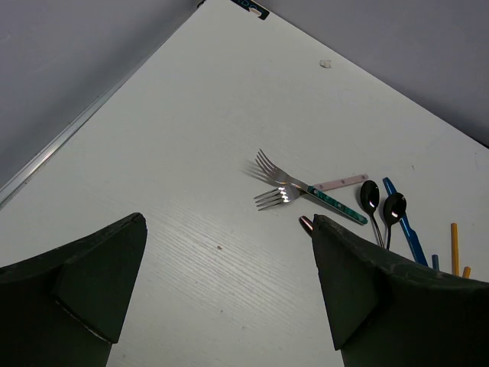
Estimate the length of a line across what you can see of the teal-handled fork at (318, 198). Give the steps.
True size ≈ 18.9 cm
Opposite edges: (256, 158), (355, 222)
Size in the image = sqrt((355 - 256)^2 + (222 - 158)^2) = 118 px
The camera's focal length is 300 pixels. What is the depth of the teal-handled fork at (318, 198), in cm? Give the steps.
Distance = focal length * true size / size in the image = 300 * 18.9 / 118 = 48.1 cm
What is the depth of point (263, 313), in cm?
38.8
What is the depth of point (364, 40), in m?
0.592
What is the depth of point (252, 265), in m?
0.408
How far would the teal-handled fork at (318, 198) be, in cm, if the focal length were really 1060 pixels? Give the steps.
Distance = focal length * true size / size in the image = 1060 * 18.9 / 118 = 169.8 cm
